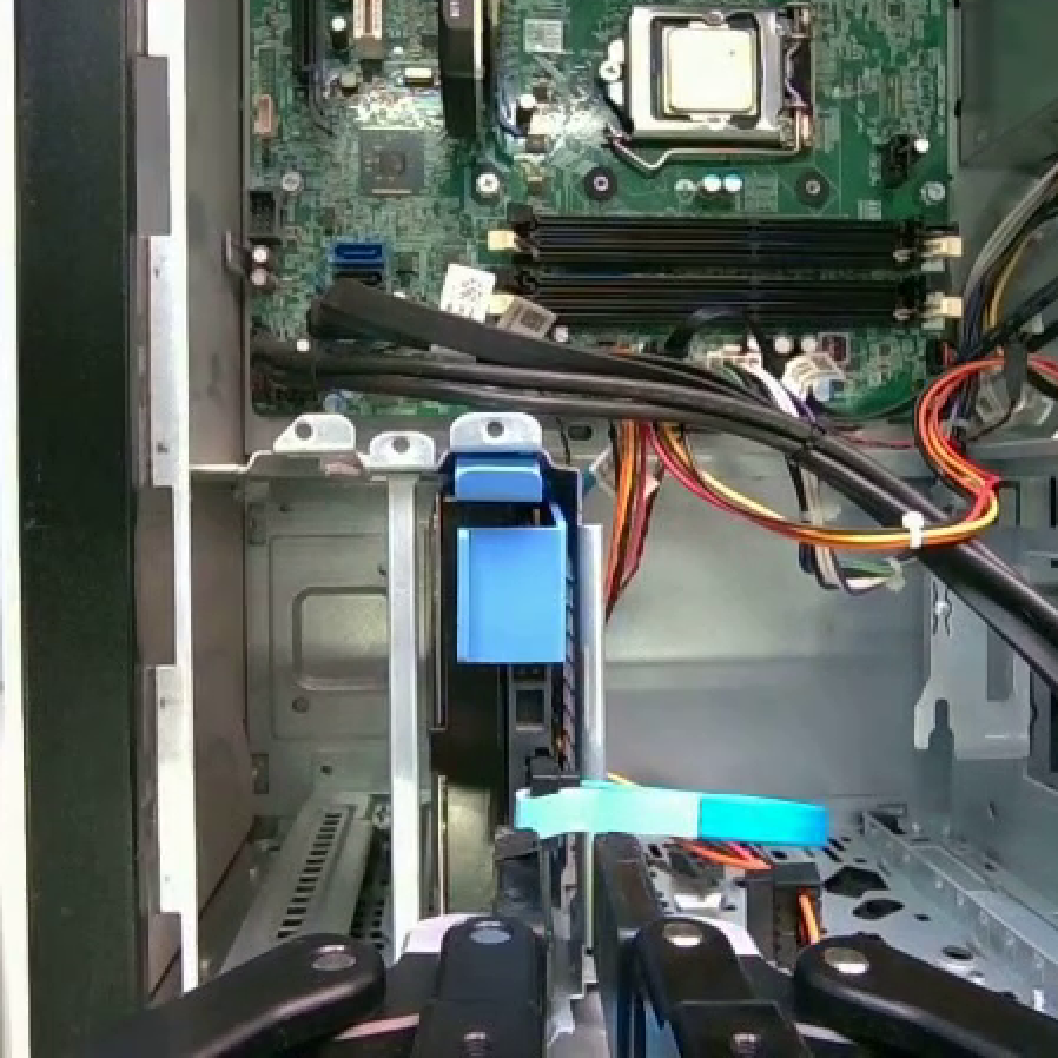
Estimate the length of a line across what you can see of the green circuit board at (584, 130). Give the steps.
Actual size ≈ 24.3 cm
Endpoints: (250, 130), (946, 130)
Apparent size = 946 − 250 = 696 px
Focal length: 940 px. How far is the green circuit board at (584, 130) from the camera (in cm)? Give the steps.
Distance from the camera = focal length × actual size / apparent size = 940 × 24.3 / 696 = 32.8 cm
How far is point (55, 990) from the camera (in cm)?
15.8
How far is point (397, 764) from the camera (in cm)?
18.2
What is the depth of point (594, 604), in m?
0.190
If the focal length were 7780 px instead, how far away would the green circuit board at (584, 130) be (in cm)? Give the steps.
Distance from the camera = focal length × actual size / apparent size = 7780 × 24.3 / 696 = 271.6 cm
